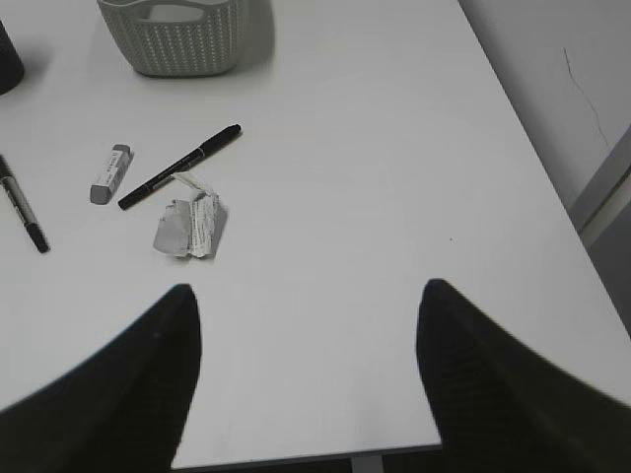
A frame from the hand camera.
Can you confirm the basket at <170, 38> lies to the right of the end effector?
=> No
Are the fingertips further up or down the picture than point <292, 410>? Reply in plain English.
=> The fingertips are further up in the picture.
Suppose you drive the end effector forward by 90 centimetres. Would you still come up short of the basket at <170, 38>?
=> No
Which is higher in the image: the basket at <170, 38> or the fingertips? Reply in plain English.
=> In the image, the basket at <170, 38> appears higher than the fingertips.
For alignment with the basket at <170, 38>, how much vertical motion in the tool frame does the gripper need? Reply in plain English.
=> The gripper's vertical error to the basket at <170, 38>, expressed in its own frame, is 3.6 centimetres up.
